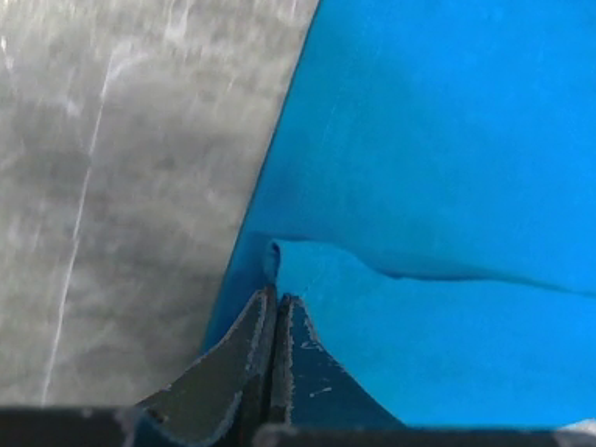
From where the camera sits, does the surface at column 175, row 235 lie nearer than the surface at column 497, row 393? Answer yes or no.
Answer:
Yes.
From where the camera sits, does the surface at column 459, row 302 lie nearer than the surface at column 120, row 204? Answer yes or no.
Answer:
No.
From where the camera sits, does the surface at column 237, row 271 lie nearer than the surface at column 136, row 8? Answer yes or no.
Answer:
No.
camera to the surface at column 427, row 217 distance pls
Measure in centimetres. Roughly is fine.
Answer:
19 cm.
